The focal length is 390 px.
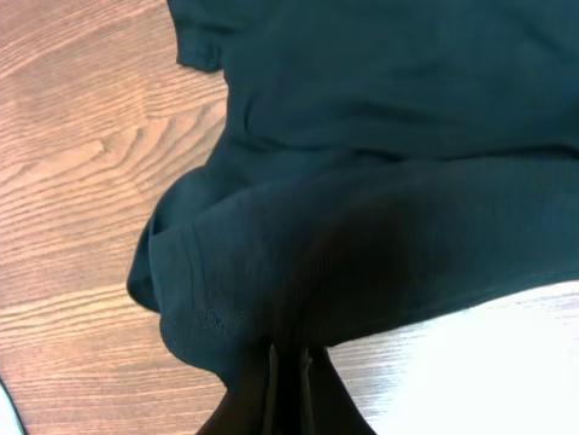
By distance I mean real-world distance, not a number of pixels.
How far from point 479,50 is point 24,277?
1.365 ft

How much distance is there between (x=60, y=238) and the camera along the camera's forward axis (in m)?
0.348

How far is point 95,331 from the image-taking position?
0.346 metres

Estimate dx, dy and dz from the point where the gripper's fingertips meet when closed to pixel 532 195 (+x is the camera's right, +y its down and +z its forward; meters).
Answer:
(0.143, -0.047, 0.132)

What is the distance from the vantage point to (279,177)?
0.931 ft

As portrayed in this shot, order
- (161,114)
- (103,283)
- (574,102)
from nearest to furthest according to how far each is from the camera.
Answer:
1. (574,102)
2. (161,114)
3. (103,283)

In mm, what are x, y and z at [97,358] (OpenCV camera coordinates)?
(-171, 125, 347)

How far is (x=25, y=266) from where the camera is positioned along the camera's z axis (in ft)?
1.177

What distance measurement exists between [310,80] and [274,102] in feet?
0.099

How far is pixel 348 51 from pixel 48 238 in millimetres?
300

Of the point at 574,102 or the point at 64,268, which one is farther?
the point at 64,268

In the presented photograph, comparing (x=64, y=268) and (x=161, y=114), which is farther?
(x=64, y=268)

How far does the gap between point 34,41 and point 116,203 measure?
16.2 cm

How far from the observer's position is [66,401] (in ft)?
1.173

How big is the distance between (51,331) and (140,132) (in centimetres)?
20.1

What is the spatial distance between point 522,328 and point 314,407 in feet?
0.855

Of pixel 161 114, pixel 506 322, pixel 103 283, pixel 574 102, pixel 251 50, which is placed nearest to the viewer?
pixel 574 102

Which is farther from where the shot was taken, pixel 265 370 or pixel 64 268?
pixel 64 268

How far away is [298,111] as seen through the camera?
0.281m

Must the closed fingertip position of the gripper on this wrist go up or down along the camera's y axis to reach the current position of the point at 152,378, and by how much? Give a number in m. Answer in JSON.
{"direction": "down", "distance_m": 0.104}

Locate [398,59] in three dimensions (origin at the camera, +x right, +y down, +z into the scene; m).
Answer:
(0.074, -0.107, 0.265)

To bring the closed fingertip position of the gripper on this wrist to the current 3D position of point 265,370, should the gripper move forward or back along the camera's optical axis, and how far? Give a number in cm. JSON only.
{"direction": "back", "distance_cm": 2.1}

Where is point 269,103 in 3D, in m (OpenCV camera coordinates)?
(-0.014, -0.083, 0.286)

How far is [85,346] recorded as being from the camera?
1.146 ft

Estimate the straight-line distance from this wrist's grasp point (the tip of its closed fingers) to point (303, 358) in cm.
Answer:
1.6

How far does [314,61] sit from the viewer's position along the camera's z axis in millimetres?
279

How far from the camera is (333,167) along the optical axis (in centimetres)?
27.6
